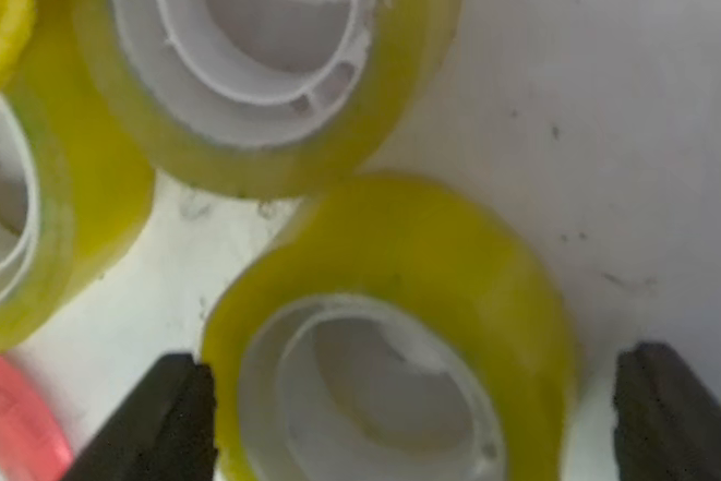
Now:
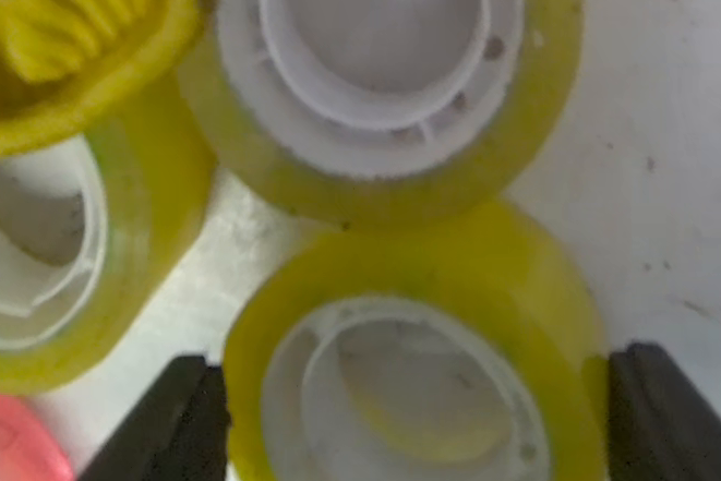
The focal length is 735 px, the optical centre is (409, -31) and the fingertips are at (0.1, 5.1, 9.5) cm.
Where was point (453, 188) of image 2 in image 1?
[327, 152]
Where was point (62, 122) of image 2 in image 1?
out of view
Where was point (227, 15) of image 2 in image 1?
[125, 2]
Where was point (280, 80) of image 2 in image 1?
[182, 62]
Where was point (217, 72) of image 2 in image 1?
[118, 55]
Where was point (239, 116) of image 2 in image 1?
[141, 96]
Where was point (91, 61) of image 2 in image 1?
out of view
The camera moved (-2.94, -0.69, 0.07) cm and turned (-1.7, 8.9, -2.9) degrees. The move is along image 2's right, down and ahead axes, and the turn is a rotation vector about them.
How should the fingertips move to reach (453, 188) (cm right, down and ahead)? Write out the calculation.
Same point in image 1: (327, 152)
Lens distortion: small
With the camera's turn undone = (327, 152) rotated by (1.7, -8.9, 2.9) degrees = (200, 127)
Disparity in x = 200 - 453 = -253 px
Pixels from centre = 200 - 409 = -209 px
Depth = (focal length * move right - pixels from centre * move ahead) / disparity = (735 * (-2.94) - (-209) * 0.07) / (-253) = (-2160.9 - (-14.63)) / (-253) = -2146.27 / (-253) = 8.5 cm
Right of the camera = (x - centre x) * depth / focal length = (453 - 409) * 8.5 / 735 = 0.5 cm
Down from the camera = (y - centre y) * depth / focal length = (188 - (-31)) * 8.5 / 735 = 2.5 cm
Offset = (right, down, depth) - fingertips = (0.5, 2.5, 8.5) - (0.1, 5.1, 9.5) = (0.4, -2.6, -1.0) cm
Is that point where the fingertips would close? no
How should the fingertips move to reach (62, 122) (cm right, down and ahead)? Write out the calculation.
Same point in image 1: out of view, so can't triangulate
Depth ≈ 7.6 cm
Right of the camera = (x - centre x) * depth / focal length = (62 - 409) * 7.6 / 735 = -3.6 cm
Down from the camera = (y - centre y) * depth / focal length = (122 - (-31)) * 7.6 / 735 = 1.6 cm
Offset = (right, down, depth) - fingertips = (-3.6, 1.6, 7.6) - (0.1, 5.1, 9.5) = (-3.7, -3.5, -1.9) cm
Is that point where the fingertips would close? no
